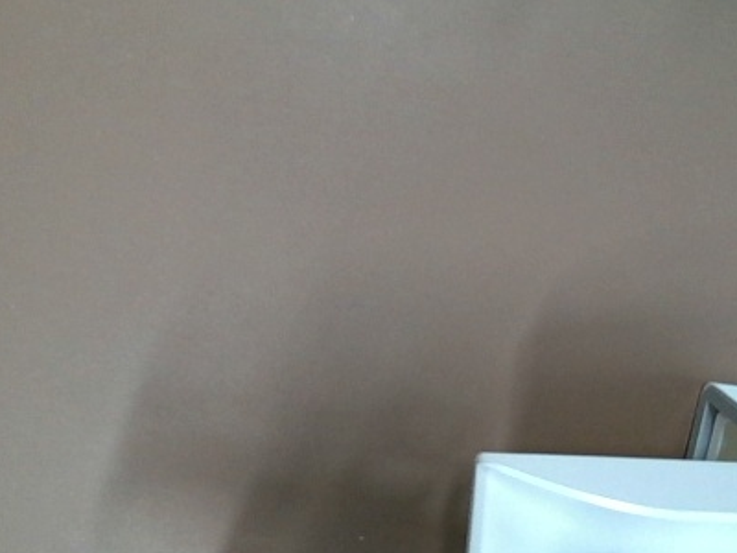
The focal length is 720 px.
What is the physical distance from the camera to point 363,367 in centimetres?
46.1

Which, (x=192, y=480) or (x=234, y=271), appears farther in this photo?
(x=192, y=480)

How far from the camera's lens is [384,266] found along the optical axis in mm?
447

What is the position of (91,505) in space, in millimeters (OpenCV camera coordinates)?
(-193, 160, 492)

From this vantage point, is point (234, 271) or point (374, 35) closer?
point (374, 35)

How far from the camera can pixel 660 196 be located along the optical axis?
429 millimetres

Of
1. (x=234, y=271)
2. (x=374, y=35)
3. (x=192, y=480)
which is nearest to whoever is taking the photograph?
(x=374, y=35)

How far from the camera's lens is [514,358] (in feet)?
1.495

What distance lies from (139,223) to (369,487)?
0.228m

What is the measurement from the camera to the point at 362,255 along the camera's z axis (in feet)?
1.464

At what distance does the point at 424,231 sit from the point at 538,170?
7.8 centimetres

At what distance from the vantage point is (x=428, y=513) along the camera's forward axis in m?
0.482

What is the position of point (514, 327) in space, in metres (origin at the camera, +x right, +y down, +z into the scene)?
(0.094, 0.033, 0.451)

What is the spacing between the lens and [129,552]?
0.499 metres

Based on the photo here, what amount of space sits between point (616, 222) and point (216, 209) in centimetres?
24.5

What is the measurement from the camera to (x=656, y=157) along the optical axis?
0.425 m

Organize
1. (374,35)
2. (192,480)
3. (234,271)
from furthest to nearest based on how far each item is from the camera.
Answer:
(192,480) > (234,271) > (374,35)

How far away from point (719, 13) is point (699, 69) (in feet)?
0.102

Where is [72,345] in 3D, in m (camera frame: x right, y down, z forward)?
(-0.191, 0.045, 0.467)

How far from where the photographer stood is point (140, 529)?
0.494 m

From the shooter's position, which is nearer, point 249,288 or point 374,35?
point 374,35

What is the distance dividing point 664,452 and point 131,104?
1.328 ft

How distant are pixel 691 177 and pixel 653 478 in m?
0.194
